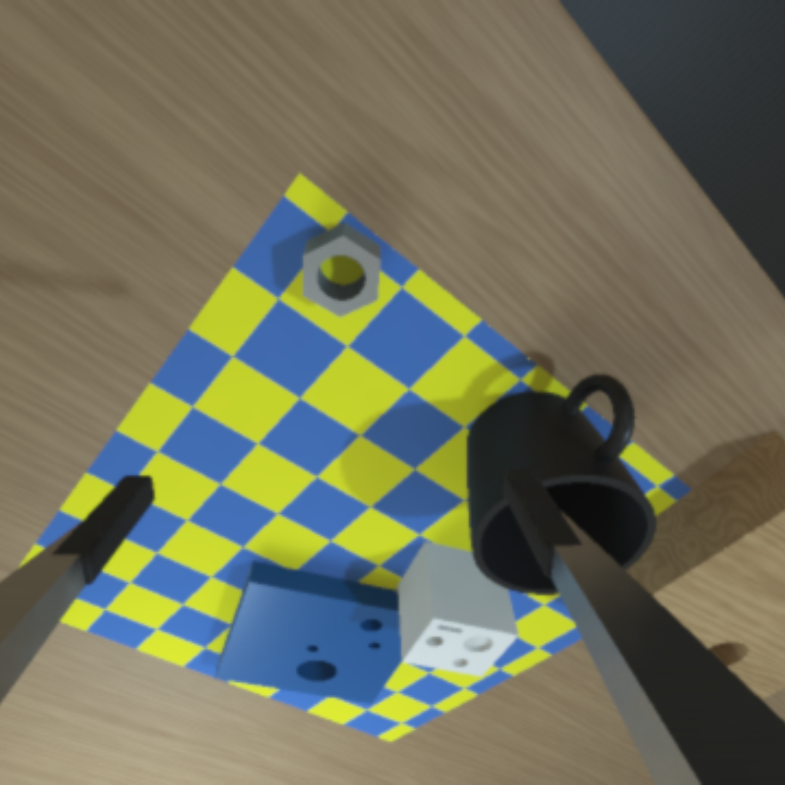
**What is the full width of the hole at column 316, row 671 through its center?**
About 3.8 cm

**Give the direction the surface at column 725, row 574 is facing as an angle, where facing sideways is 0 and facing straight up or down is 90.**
About 90°

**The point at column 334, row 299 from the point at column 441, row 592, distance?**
About 23.1 cm

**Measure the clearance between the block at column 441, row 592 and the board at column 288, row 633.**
About 0.7 cm

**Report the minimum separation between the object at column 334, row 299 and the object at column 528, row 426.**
About 10.7 cm

